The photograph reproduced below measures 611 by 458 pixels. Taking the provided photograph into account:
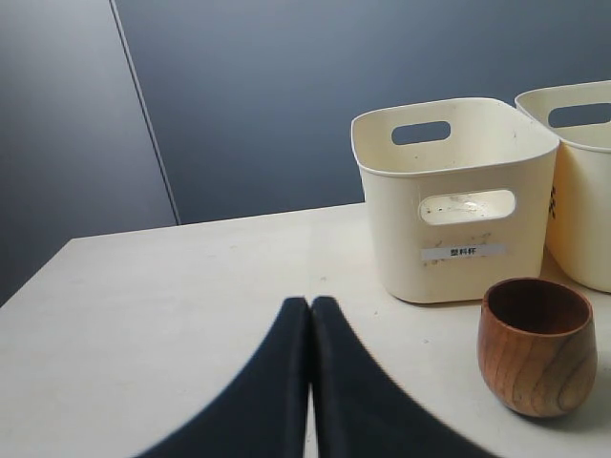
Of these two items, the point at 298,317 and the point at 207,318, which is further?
the point at 207,318

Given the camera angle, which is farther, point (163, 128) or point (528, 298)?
point (163, 128)

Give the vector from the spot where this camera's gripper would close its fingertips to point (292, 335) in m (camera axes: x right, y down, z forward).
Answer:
(-0.004, -0.006, -0.024)

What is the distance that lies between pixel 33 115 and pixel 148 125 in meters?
0.221

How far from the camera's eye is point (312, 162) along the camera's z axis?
1.041 m

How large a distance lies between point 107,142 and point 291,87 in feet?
1.368

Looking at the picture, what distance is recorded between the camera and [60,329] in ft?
1.786

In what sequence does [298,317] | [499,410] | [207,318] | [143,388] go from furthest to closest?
[207,318]
[143,388]
[499,410]
[298,317]

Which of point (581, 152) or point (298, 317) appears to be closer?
point (298, 317)

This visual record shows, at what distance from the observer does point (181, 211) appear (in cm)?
110.4

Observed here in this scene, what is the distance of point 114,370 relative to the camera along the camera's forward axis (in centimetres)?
46.7

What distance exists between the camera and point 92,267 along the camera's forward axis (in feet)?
2.225

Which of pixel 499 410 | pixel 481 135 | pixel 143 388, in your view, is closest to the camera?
pixel 499 410

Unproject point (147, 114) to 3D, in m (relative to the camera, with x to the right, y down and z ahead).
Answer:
(-0.338, -0.201, 1.020)

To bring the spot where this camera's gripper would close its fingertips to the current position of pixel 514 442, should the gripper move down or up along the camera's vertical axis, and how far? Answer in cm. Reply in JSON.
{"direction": "down", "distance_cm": 13.2}

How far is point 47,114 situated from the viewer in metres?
0.980

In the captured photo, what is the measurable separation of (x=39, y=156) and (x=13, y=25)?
0.259 meters

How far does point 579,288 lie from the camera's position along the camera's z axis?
1.592 feet

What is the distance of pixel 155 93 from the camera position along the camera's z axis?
1004 mm

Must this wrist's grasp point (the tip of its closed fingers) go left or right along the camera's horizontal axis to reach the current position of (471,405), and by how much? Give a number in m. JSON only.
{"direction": "right", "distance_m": 0.128}

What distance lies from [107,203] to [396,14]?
2.408ft

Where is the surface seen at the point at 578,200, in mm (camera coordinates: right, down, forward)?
(265, -7, 459)

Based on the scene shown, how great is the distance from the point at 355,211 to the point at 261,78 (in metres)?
0.411

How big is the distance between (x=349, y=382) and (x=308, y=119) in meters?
0.954

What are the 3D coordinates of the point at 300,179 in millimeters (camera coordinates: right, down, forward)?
(-8, -63, 1059)

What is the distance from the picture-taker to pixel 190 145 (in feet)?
3.419

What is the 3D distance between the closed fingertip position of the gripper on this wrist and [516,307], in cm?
32.0
